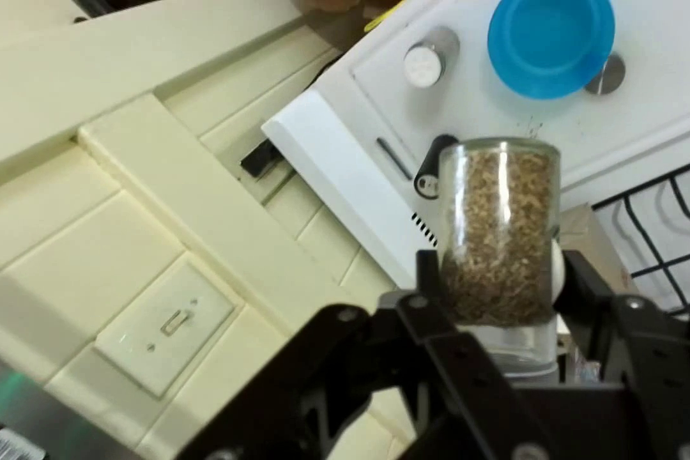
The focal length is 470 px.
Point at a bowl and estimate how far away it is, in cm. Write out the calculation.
Position in the image: (549, 82)
Endpoints: (487, 49), (611, 49)
Apparent size = 611 − 487 = 124 px
Actual size ≈ 12.2 cm
Distance from the camera = focal length × actual size ÷ apparent size = 470 × 12.2 ÷ 124 = 46.2 cm
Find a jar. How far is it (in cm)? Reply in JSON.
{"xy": [500, 220], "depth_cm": 14.4}
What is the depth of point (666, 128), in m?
0.52
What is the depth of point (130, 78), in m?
0.50
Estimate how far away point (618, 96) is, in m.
0.52
